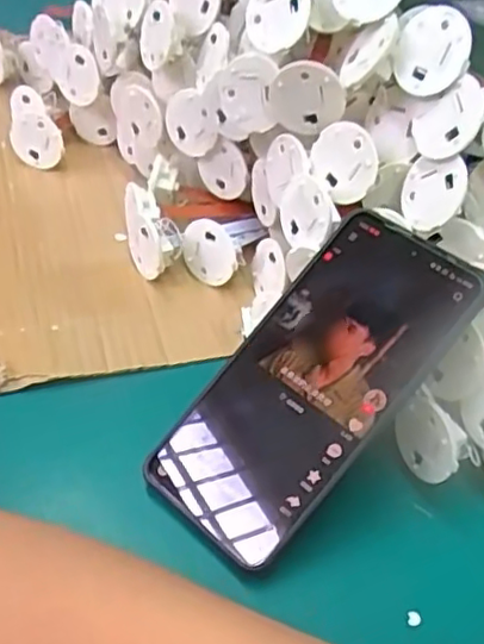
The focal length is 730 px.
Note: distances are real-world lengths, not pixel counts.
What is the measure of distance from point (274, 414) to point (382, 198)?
13.0cm

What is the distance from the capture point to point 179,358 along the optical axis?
39.2cm

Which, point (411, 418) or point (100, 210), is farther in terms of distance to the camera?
point (100, 210)

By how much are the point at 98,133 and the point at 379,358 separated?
32.4cm

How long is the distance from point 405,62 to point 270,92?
69 mm

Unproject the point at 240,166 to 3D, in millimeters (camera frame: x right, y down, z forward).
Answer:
(-1, -94, 453)

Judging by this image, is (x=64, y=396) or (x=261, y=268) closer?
(x=64, y=396)

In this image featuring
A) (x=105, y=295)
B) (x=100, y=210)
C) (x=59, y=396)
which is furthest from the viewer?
(x=100, y=210)

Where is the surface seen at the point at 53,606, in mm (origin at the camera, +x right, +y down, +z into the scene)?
(-59, 89, 223)

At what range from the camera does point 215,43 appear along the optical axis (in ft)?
1.42

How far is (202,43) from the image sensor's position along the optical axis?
44.6 cm

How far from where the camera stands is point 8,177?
1.684ft

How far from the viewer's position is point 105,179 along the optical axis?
52.2cm

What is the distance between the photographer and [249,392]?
32.9 centimetres

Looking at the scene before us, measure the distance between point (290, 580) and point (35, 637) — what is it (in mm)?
122

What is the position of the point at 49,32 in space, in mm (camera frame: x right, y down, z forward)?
(-136, -204, 538)

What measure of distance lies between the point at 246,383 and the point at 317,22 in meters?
0.20

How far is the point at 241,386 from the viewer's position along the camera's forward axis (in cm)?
33.1

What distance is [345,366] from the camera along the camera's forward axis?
31.8cm

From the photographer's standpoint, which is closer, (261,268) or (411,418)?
(411,418)

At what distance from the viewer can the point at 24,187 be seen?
0.51 metres

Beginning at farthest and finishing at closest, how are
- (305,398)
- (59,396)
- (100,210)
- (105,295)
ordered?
(100,210) → (105,295) → (59,396) → (305,398)

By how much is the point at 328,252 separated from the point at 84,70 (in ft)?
0.86
